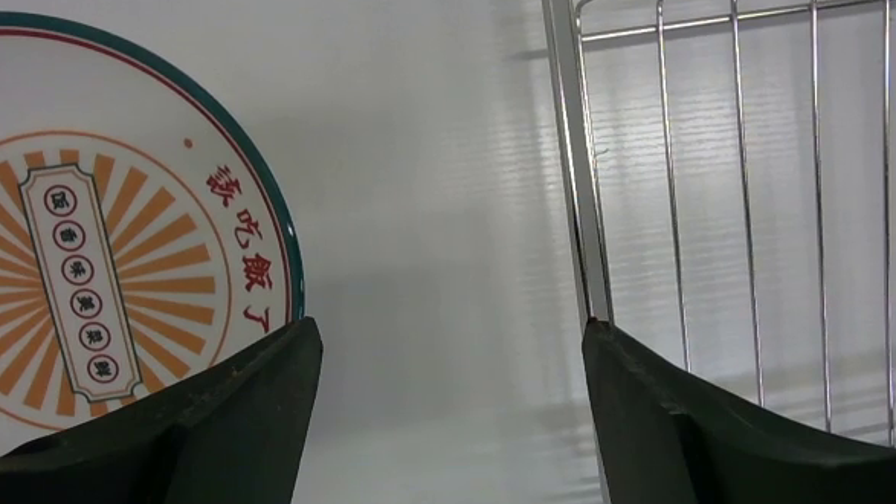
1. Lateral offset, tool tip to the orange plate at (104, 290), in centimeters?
Left: 14.4 centimeters.
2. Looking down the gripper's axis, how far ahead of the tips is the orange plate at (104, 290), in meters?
Approx. 0.065 meters.
